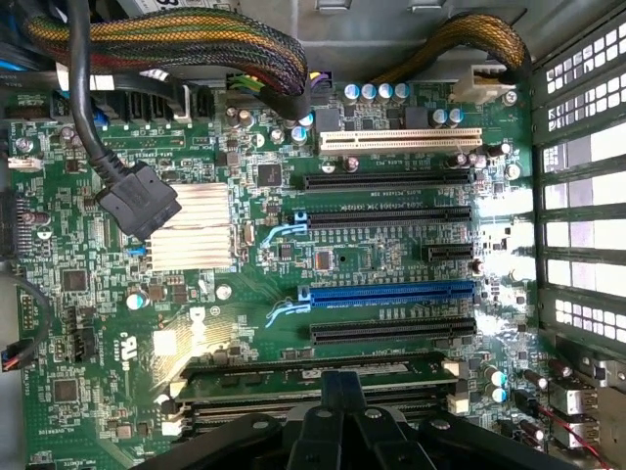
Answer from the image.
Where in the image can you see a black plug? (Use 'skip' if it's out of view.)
143,202
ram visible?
Yes.
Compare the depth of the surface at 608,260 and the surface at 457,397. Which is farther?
The surface at 457,397.
